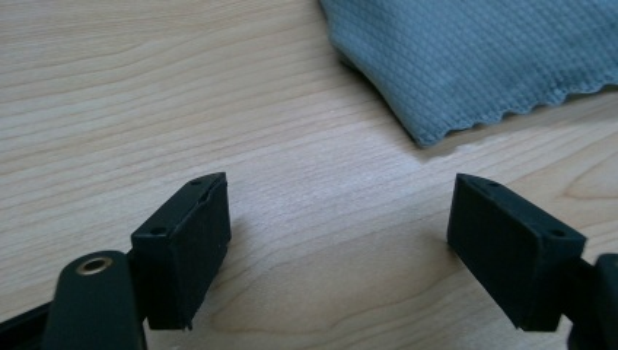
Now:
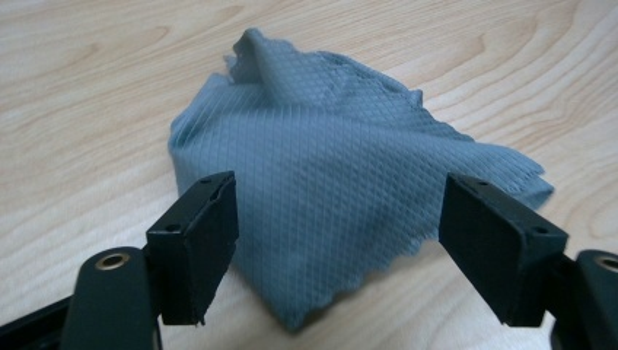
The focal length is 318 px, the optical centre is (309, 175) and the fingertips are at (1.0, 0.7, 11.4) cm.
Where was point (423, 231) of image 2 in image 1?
[569, 83]
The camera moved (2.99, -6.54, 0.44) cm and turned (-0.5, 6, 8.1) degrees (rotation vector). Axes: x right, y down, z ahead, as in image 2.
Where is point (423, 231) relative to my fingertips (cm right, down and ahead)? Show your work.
In image 1: (569, 83)
Lens distortion: small
With the camera's turn undone = (569, 83) rotated by (0.5, -6, -8.1) degrees = (504, 56)
Shift in y = 56 - 231 = -175 px
Pixels from centre = 56 - 175 = -119 px
Depth = (focal length * move down - pixels from centre * move ahead) / shift = (318 * (-6.54) - (-119) * 0.44) / (-175) = (-2079.72 - (-52.36)) / (-175) = -2027.36 / (-175) = 11.6 cm
Right of the camera = (x - centre x) * depth / focal length = (423 - 309) * 11.6 / 318 = 4.2 cm
Down from the camera = (y - centre y) * depth / focal length = (231 - 175) * 11.6 / 318 = 2.0 cm
Offset = (right, down, depth) - fingertips = (4.2, 2.0, 11.6) - (1.0, 0.7, 11.4) = (3.2, 1.3, 0.2) cm
Would the fingertips close on that exact spot? maybe
